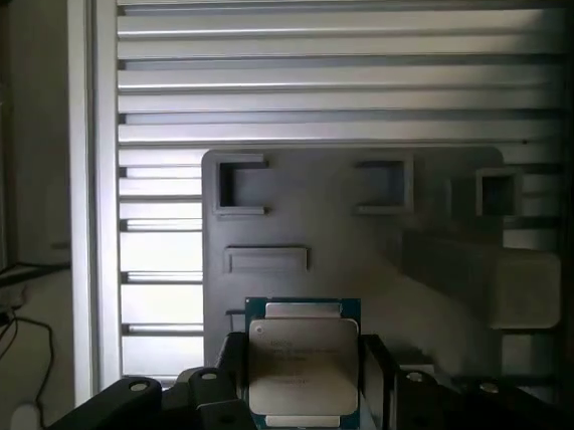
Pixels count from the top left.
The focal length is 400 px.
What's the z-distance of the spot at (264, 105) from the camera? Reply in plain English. Maybe 28.8 cm.
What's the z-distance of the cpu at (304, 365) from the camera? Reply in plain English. Maybe 14.4 cm.
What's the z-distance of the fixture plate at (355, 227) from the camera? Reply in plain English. Maybe 28.2 cm.
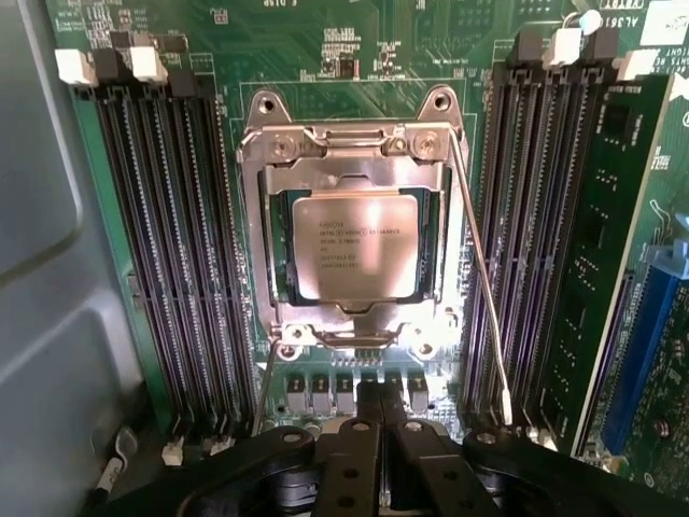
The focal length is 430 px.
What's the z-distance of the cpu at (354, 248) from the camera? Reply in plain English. Maybe 14.8 cm.
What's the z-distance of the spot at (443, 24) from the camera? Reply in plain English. Maybe 12.7 cm.
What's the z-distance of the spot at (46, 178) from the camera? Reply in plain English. Maybe 12.9 cm.
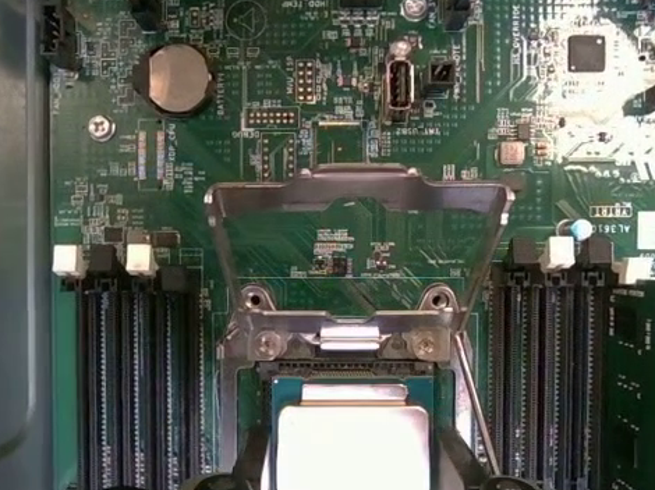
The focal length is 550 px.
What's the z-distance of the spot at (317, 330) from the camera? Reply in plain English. Maybe 16.2 cm.
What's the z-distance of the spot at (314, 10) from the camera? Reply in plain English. Maybe 17.0 cm.
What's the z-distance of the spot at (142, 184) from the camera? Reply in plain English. Maybe 16.8 cm.
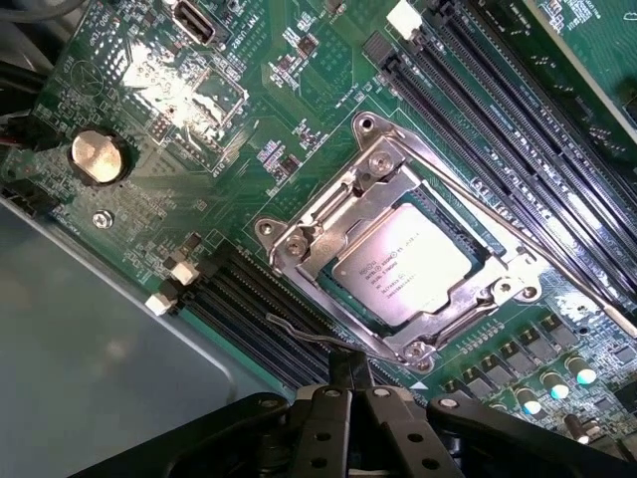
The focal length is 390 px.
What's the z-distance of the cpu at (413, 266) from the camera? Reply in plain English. Maybe 15.2 cm.
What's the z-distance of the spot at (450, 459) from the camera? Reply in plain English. Maybe 7.4 cm.
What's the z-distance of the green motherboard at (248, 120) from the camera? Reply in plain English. Maybe 14.4 cm.
